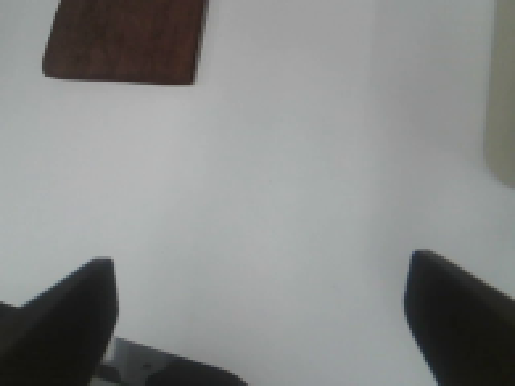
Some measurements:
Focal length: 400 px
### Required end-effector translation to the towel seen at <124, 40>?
12.5 centimetres left, 5.7 centimetres up and 32.5 centimetres forward

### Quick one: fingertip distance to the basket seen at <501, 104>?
27.0 centimetres

